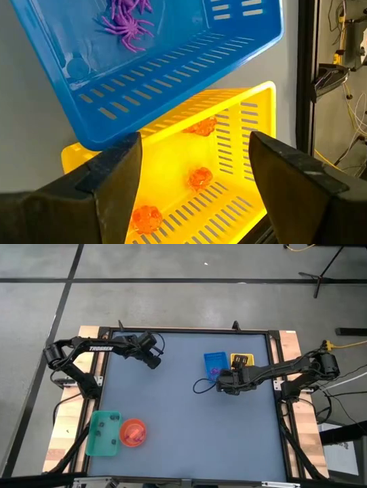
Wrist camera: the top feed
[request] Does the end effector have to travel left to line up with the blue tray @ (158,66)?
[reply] Yes.
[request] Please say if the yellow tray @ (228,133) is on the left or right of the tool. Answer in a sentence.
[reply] From the hand's current position, the yellow tray @ (228,133) is to the right.
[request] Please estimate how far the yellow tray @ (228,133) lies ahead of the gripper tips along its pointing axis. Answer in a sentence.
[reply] The fingertips would come level with the yellow tray @ (228,133) after a forward move of 9.8 centimeters.
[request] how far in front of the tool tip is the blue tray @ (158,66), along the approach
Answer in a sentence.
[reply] The forward offset of the blue tray @ (158,66) from the gripper's fingertips along the approach axis is 6.0 centimeters.
